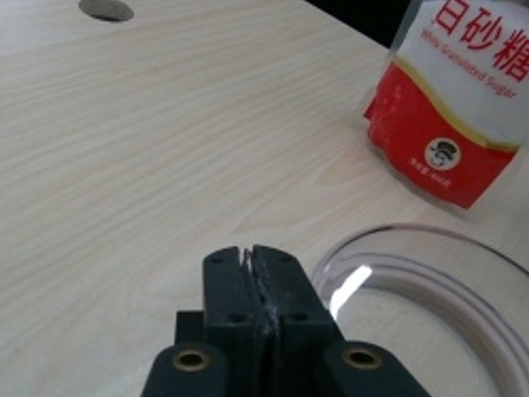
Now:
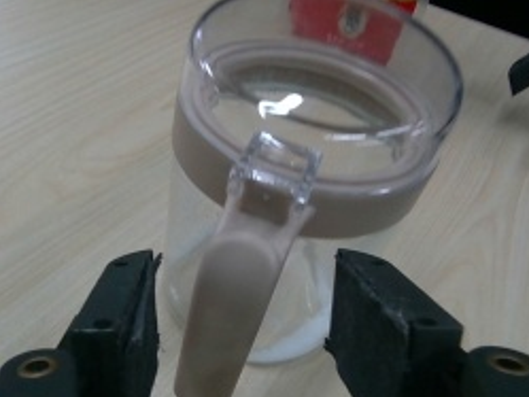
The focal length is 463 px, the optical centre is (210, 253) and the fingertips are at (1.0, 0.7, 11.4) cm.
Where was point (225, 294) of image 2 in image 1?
out of view
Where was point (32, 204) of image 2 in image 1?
[92, 353]
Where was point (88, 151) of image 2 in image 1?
[154, 285]
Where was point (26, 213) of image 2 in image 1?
[85, 364]
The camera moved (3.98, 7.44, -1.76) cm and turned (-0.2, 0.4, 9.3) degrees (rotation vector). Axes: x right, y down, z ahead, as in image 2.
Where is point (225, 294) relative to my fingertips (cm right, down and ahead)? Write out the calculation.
Match in image 1: out of view, so can't triangulate
Estimated depth ≈ 8.4 cm
Right of the camera = (x − centre x) × depth ÷ focal length = (225 − 210) × 8.4 ÷ 463 = 0.3 cm
Down from the camera = (y − centre y) × depth ÷ focal length = (294 − 253) × 8.4 ÷ 463 = 0.7 cm
From the fingertips = (right, down, depth) − fingertips = (0.3, 0.7, 8.4) − (1.0, 0.7, 11.4) = (-0.7, 0.0, -3.0) cm
Between the fingers? maybe
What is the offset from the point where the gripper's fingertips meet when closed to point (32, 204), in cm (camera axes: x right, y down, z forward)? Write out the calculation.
Match in image 1: (92, 353)
Lens distortion: small
Corrected for the turn = (92, 353) rotated by (0.2, -0.4, -9.3) degrees = (106, 370)
Disparity in y = 370 − 204 = 166 px
Pixels from centre = 370 − 253 = 117 px
Depth = (focal length × move down − pixels from centre × move ahead) ÷ disparity = (463 × 7.44 − 117 × (-1.76)) ÷ 166 = (3444.72 − (-205.92)) ÷ 166 = 3650.64 ÷ 166 = 22.0 cm
Right of the camera = (x − centre x) × depth ÷ focal length = (32 − 210) × 22.0 ÷ 463 = -8.5 cm
Down from the camera = (y − centre y) × depth ÷ focal length = (204 − 253) × 22.0 ÷ 463 = -2.3 cm
From the fingertips = (right, down, depth) − fingertips = (-8.5, -2.3, 22.0) − (1.0, 0.7, 11.4) = (-9.5, -3.0, 10.6) cm
Between the fingers? no
